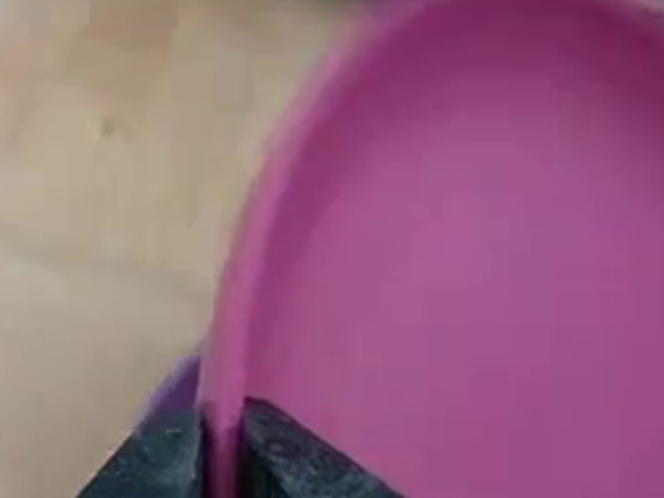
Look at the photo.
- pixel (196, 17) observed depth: 18.3 inches
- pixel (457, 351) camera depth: 6.6 inches
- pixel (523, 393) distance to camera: 6.9 inches
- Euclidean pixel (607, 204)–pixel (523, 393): 2.2 inches
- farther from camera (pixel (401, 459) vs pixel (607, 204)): Pixel (607, 204)
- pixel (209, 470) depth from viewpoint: 3.7 inches
